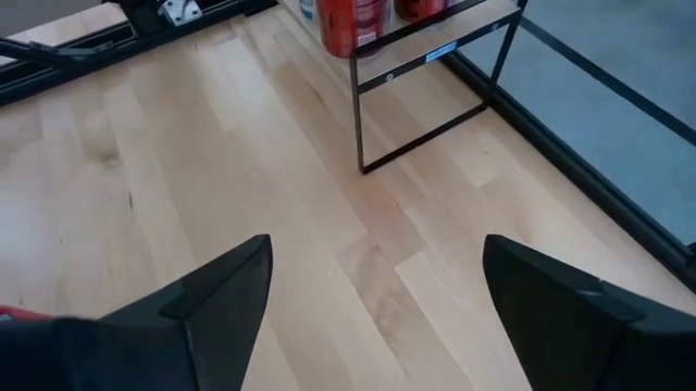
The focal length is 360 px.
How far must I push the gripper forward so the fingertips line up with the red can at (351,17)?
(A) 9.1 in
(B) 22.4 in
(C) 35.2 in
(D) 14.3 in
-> A
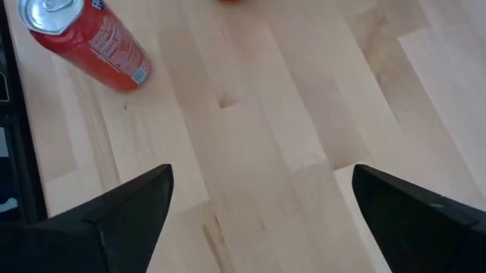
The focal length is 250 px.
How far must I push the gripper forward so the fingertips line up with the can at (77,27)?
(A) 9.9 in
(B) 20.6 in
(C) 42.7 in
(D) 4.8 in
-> D
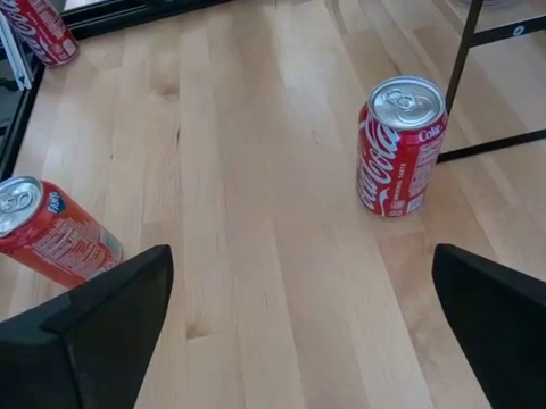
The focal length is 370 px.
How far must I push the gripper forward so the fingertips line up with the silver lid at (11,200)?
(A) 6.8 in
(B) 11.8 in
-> A
